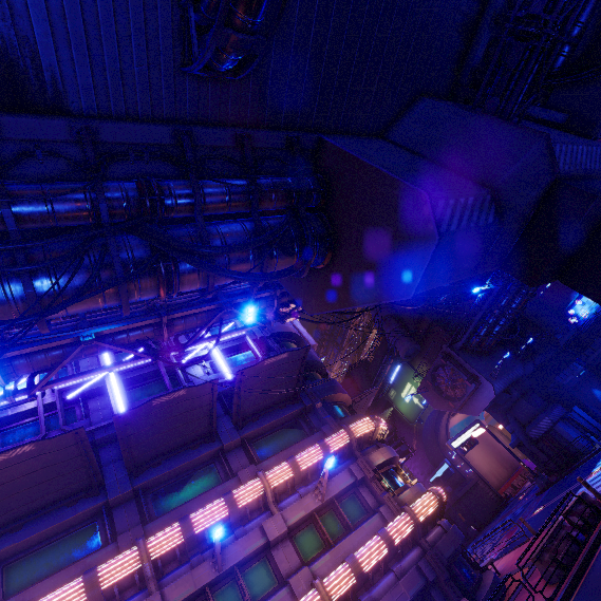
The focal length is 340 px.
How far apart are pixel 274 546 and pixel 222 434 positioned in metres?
5.44

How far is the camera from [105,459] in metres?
16.0

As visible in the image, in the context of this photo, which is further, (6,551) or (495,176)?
(6,551)

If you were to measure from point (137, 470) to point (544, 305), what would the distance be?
4781cm

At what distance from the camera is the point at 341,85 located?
977cm

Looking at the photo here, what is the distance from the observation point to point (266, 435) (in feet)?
60.6

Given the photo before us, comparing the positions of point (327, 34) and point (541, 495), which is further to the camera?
point (541, 495)

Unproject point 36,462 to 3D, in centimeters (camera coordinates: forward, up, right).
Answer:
(1218, -565, -920)

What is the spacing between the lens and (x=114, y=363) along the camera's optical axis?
1331 cm

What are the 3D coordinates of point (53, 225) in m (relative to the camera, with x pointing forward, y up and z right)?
(6.99, 1.51, -4.96)

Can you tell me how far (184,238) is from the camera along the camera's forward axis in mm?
8226

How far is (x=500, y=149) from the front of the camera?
933cm

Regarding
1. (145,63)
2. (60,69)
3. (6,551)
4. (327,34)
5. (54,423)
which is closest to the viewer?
(60,69)

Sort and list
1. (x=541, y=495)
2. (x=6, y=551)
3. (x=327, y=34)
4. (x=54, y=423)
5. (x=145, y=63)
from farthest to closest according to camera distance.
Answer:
(x=541, y=495)
(x=54, y=423)
(x=6, y=551)
(x=327, y=34)
(x=145, y=63)

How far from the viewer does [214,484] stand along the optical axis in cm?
1619

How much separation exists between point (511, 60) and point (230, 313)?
13.0 meters

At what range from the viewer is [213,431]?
16583mm

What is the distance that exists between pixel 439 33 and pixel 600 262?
845 cm

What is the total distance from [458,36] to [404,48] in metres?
2.48

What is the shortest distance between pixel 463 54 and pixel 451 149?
4.30 meters

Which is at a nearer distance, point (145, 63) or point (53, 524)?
point (145, 63)

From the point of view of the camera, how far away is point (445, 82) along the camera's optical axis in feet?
38.8

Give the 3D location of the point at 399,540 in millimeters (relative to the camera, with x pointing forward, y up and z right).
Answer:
(14625, -10479, 4361)
